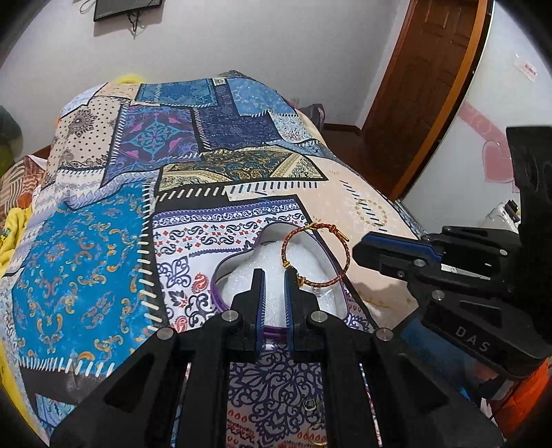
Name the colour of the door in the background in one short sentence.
The door is brown.

Give me the range from the camera to the spot at pixel column 269, row 238. Give it in millimeters. Digits only.
181

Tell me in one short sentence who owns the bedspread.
I can't tell who owns the bedspread from this photo.

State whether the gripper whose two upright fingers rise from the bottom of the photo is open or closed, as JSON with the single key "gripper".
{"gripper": "open"}

